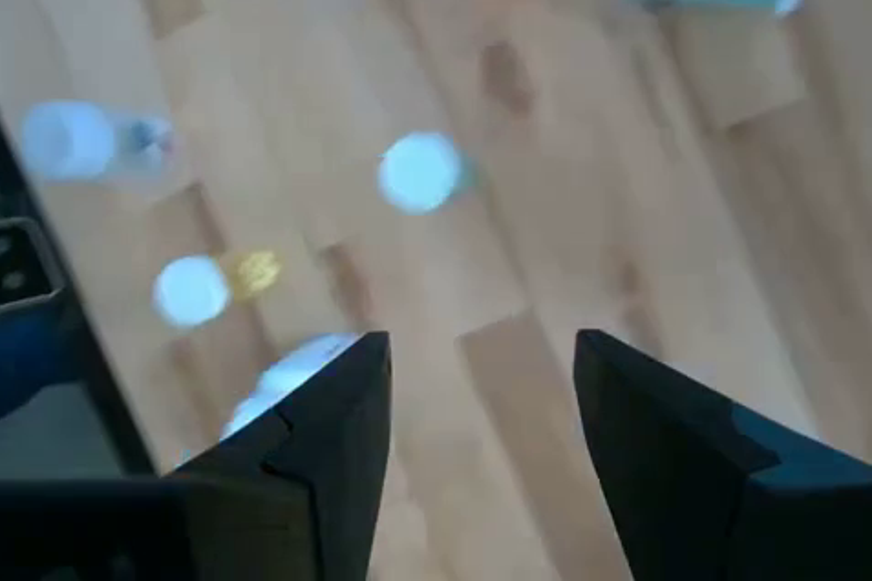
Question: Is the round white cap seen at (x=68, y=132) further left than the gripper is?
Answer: Yes.

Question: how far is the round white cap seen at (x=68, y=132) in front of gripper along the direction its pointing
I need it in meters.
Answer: 0.143 meters.

